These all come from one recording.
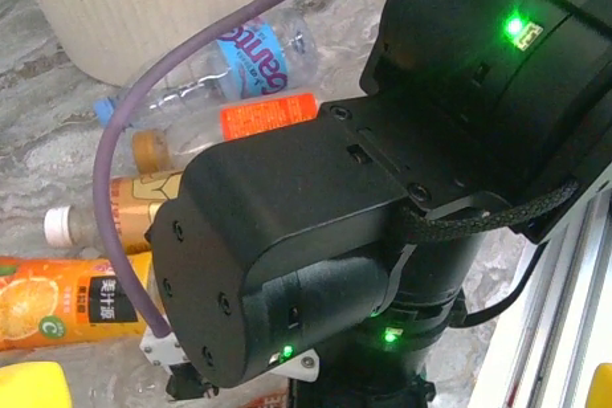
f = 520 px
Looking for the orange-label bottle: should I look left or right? left
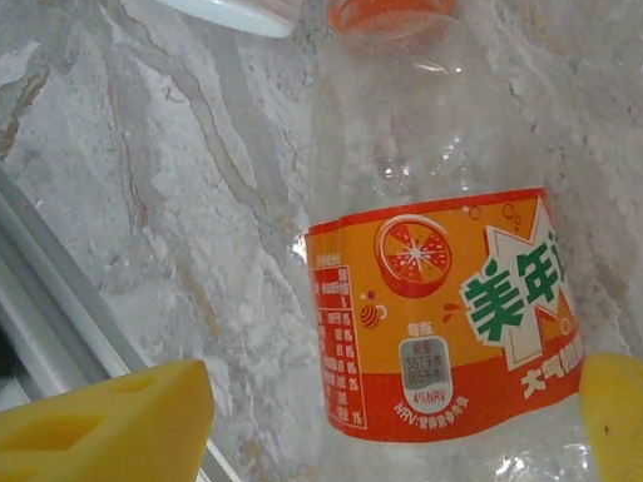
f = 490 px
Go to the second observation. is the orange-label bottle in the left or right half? right
